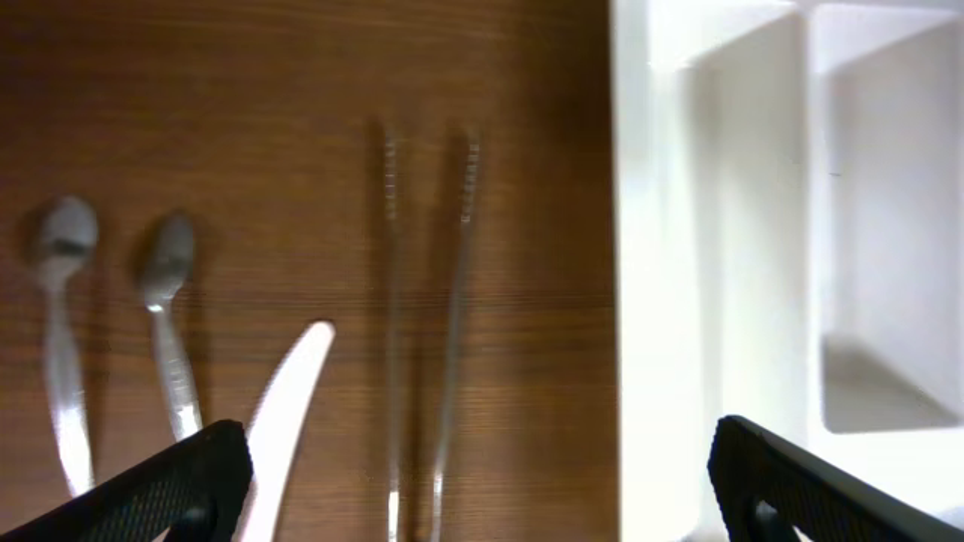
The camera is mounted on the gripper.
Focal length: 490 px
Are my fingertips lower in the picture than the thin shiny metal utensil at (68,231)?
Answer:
Yes.
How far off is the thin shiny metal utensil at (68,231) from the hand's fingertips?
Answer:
Approximately 23.7 cm.
